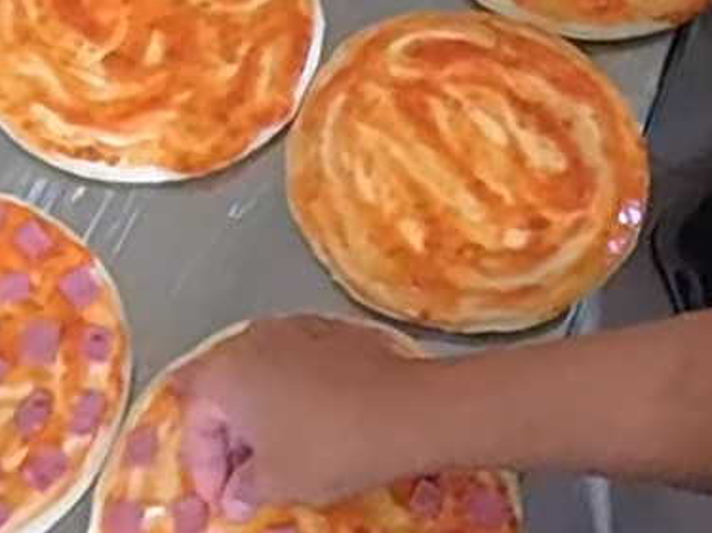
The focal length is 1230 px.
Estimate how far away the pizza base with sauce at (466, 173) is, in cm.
69.7
